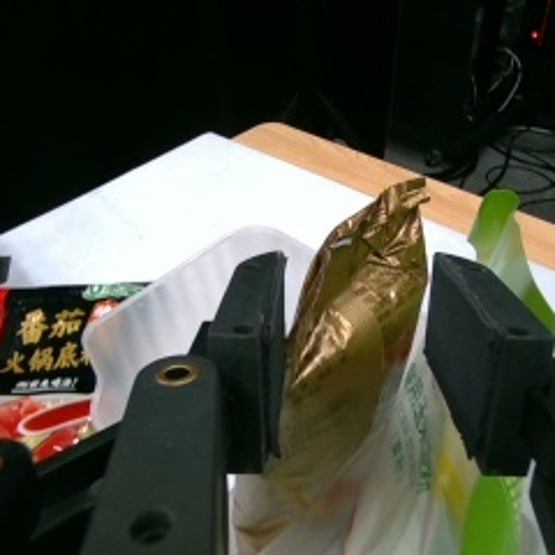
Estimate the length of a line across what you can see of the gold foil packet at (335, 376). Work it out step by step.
True span ≈ 11.5 cm
Endpoints: (286, 525), (401, 183)
Span in the image = sqrt((401 - 286)^2 + (525 - 183)^2) = 361 px
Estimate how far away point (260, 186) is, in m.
0.517
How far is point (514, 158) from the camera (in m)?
1.801
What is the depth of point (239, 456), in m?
0.078
